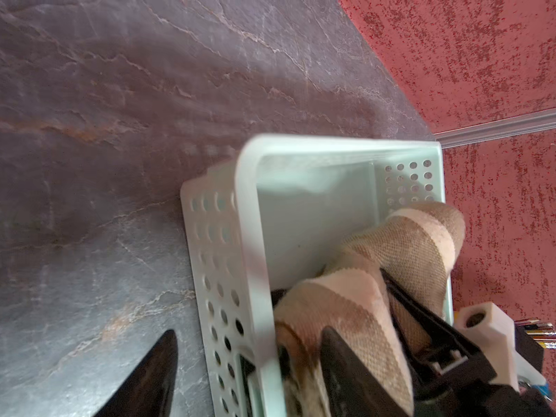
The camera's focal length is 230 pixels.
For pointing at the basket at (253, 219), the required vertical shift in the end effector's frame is up.
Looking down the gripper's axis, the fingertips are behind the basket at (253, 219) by 2.5 cm.
